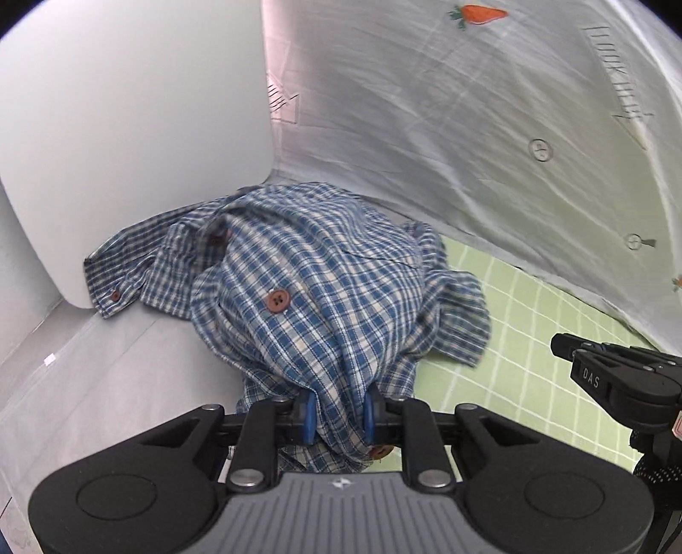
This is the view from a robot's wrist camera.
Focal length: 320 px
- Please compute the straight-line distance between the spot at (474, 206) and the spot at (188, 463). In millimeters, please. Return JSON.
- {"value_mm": 414}
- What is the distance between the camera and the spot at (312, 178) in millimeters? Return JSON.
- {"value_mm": 478}
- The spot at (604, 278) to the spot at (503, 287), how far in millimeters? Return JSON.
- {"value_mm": 178}
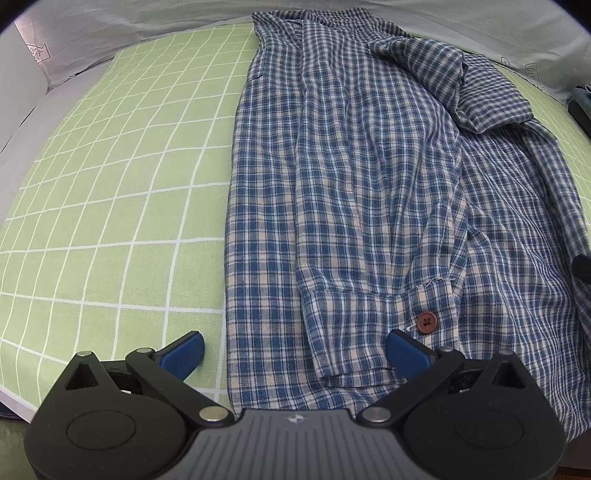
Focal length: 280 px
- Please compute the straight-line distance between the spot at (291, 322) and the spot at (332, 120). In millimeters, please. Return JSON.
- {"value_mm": 157}
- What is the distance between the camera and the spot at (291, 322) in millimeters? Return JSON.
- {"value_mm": 145}
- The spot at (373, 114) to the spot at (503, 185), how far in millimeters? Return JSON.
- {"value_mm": 144}
